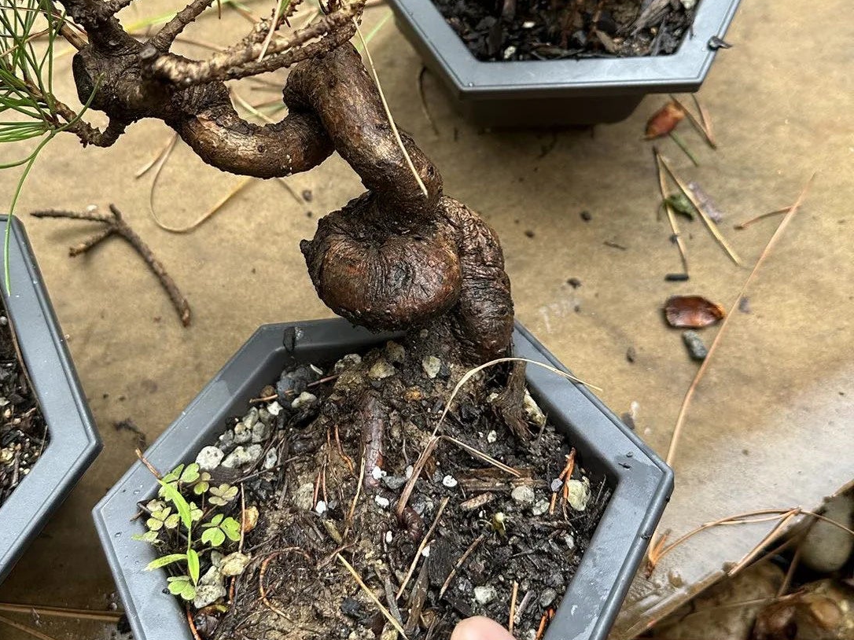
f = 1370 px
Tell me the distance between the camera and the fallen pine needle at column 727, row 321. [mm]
470 mm
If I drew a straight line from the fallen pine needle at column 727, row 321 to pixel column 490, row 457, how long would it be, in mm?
134 mm
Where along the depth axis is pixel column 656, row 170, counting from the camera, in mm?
514 mm
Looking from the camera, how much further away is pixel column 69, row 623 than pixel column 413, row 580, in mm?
72 mm
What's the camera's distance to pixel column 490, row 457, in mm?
376 mm
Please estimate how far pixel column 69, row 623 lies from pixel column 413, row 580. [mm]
131 mm
